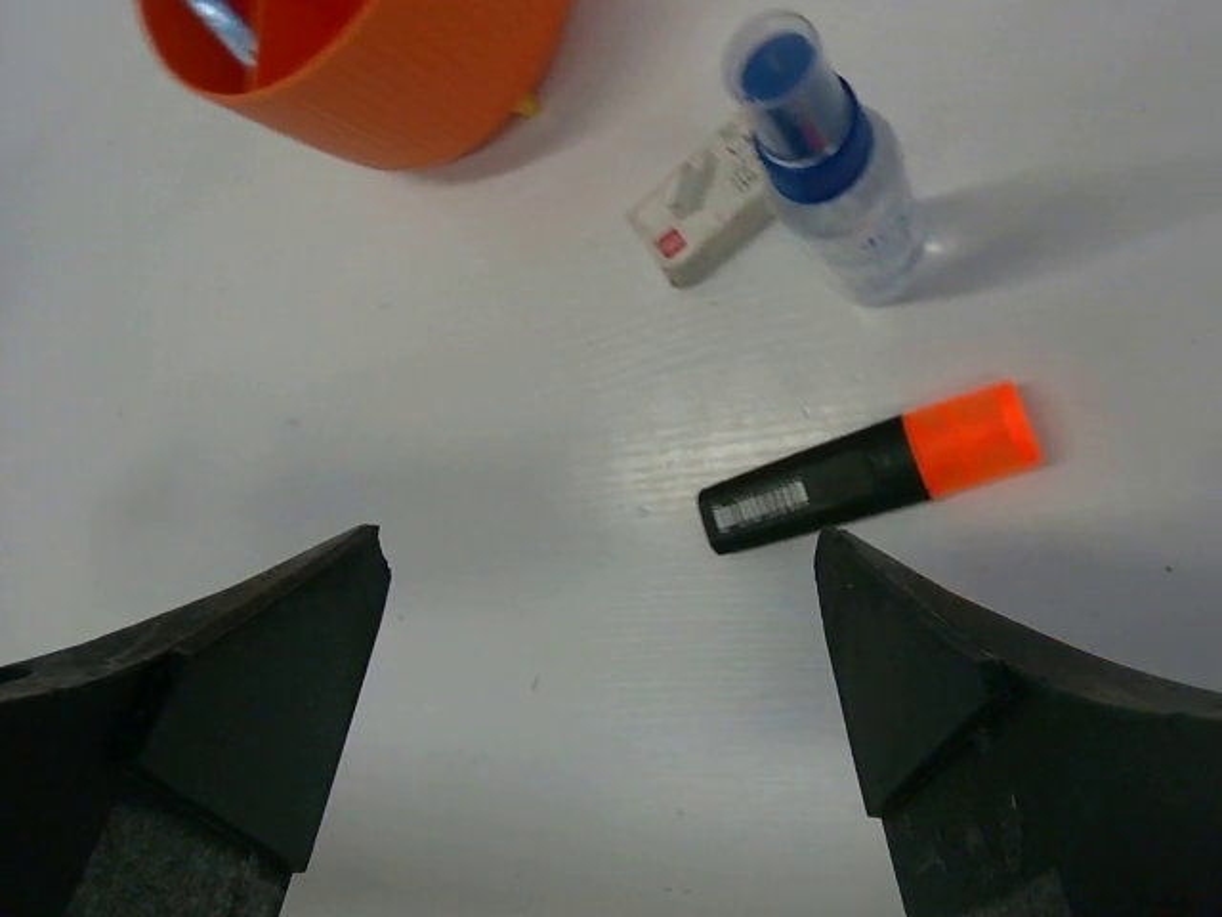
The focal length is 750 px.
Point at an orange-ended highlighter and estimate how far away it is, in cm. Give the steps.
Location: (969, 440)
Edges: (704, 526), (1028, 421)
Apparent size = sqrt((1028 - 704)^2 + (526 - 421)^2) = 341 px
Real size: about 10.3 cm
Depth = focal length * real size / apparent size = 750 * 10.3 / 341 = 22.7 cm
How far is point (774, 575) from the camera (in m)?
0.255
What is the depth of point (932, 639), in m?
0.092
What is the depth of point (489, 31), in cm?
25.0
